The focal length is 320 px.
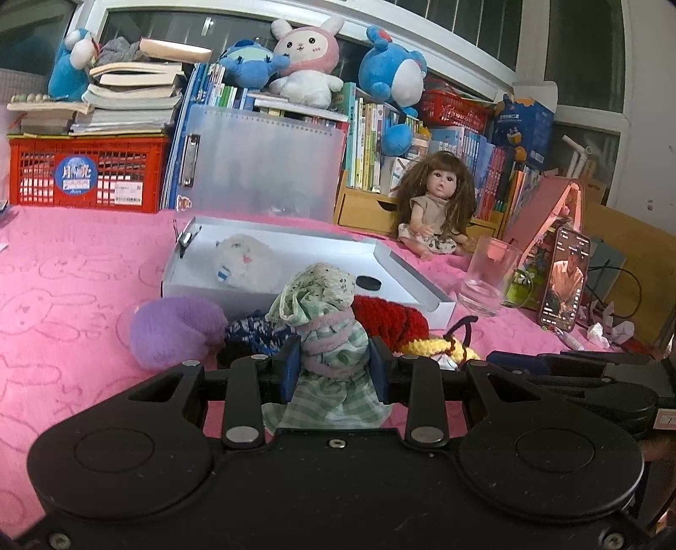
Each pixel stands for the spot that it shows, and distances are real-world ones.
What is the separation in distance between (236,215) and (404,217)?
0.362 meters

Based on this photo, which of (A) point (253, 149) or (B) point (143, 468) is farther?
(A) point (253, 149)

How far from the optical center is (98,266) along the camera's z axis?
287mm

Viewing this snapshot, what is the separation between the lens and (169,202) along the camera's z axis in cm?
55.0

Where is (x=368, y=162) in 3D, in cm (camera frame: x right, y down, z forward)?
(7.7, -25.3, 73.3)

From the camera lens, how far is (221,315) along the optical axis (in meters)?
0.219

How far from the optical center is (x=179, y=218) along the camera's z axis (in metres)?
0.524

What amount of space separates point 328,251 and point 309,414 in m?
0.390

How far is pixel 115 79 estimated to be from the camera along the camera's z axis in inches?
15.33

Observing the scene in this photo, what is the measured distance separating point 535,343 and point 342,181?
496mm

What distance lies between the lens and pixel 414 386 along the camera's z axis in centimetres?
8.1

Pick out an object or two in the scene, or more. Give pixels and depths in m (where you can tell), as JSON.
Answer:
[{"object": "pink counter", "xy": [63, 296]}, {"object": "open white box", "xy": [405, 271], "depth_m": 0.440}, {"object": "white plush", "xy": [245, 262], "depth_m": 0.315}, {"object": "small cloth doll", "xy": [328, 338], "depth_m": 0.130}, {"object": "purple plush", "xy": [169, 332], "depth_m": 0.183}]

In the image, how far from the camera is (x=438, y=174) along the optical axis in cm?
64.3

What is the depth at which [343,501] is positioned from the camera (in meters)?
0.042

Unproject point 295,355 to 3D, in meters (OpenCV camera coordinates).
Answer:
(-0.016, 0.034, 0.117)

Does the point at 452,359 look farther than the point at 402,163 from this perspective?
No

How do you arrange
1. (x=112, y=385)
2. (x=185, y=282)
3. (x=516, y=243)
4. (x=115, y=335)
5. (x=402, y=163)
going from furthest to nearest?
(x=402, y=163), (x=516, y=243), (x=185, y=282), (x=115, y=335), (x=112, y=385)

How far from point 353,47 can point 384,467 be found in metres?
0.946
